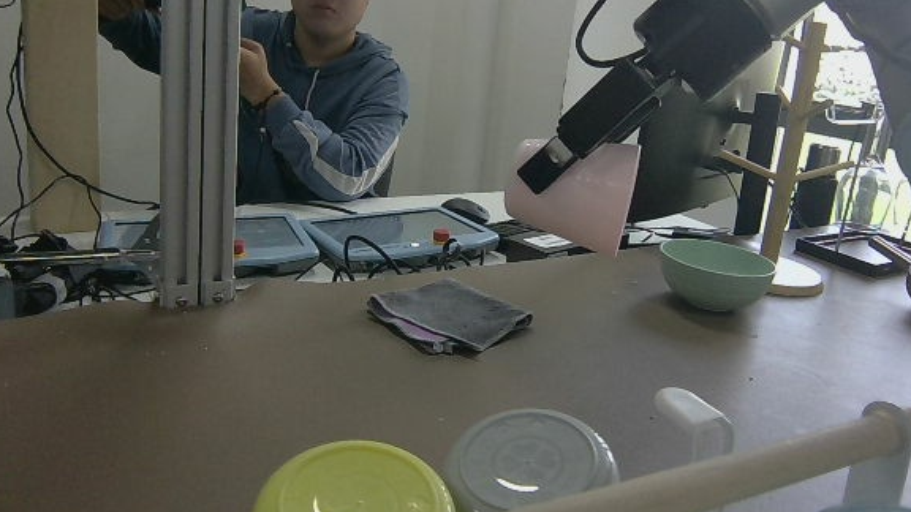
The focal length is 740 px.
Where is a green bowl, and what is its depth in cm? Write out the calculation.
Pixel: (718, 277)
Endpoints: (661, 265), (768, 287)
Size in pixels = √((768 - 661)² + (287 - 265)²) = 109 px
Physical size ≈ 11.8 cm
Depth = focal length × physical size / size in pixels = 740 × 11.8 / 109 = 80.1 cm
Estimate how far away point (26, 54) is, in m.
1.113
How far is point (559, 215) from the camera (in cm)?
49.1
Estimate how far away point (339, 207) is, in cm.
144.0
